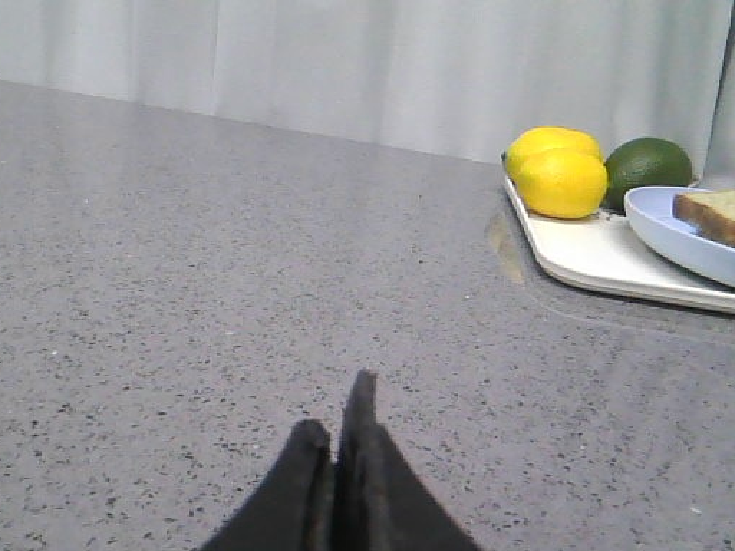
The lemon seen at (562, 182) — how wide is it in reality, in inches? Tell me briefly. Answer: Around 2.6 inches across.
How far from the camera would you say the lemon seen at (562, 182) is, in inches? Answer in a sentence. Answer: It's 21.3 inches away.
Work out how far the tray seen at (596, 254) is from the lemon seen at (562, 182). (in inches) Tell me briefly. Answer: Approximately 2.8 inches.
